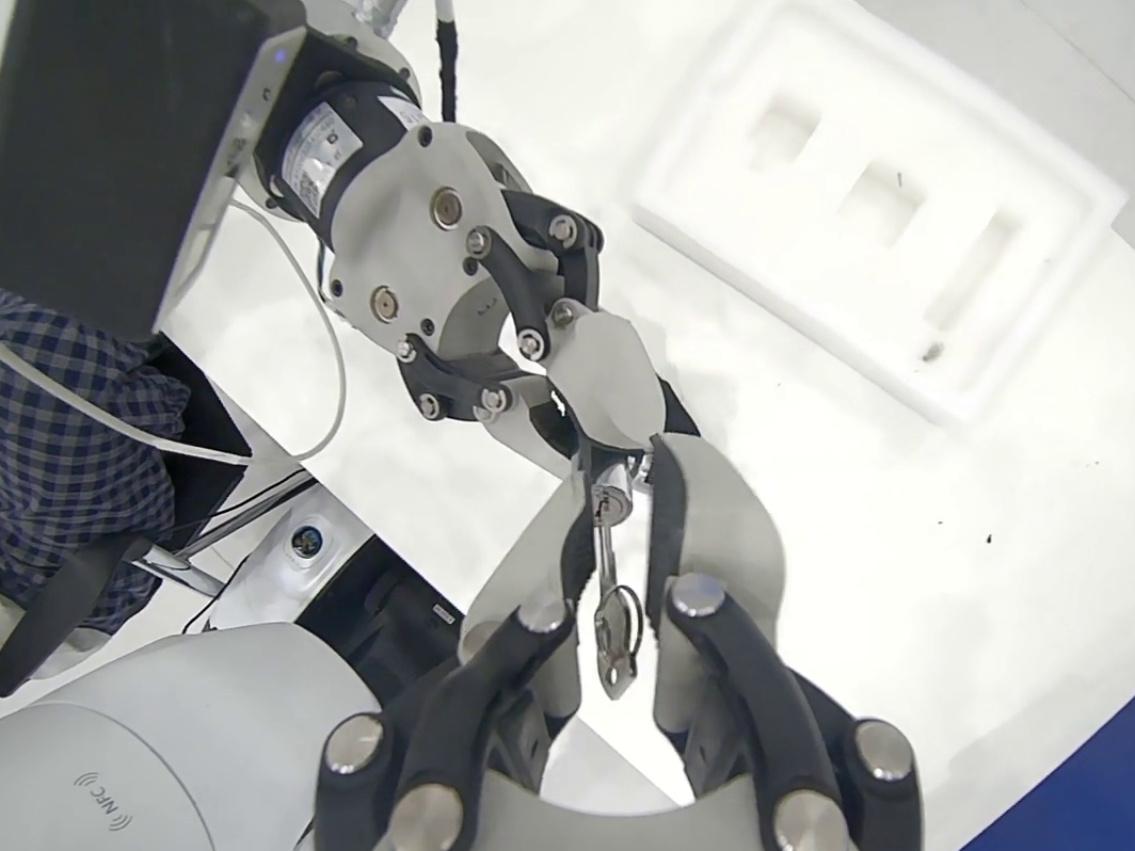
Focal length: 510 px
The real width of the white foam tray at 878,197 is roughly 8.5 inches.
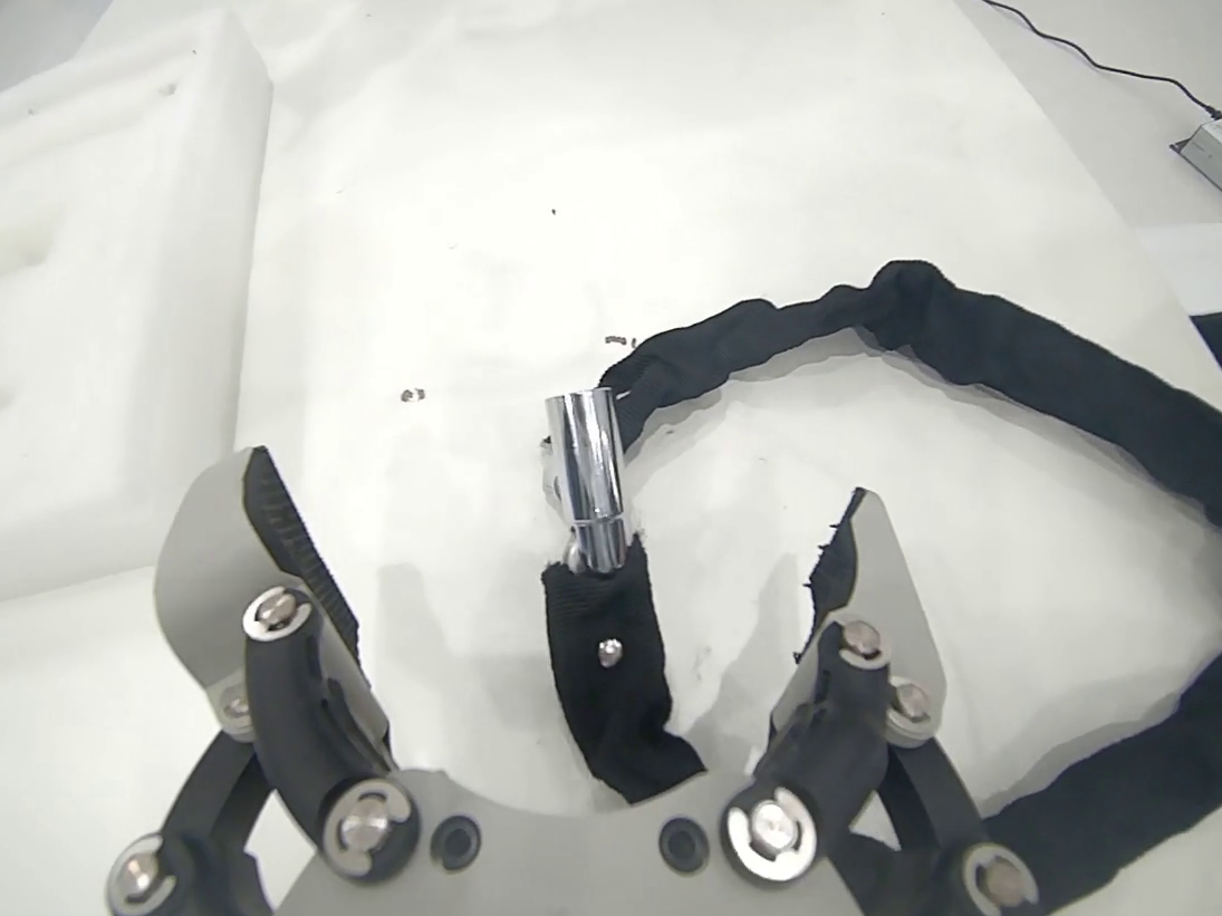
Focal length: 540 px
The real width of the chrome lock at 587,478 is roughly 0.7 inches.
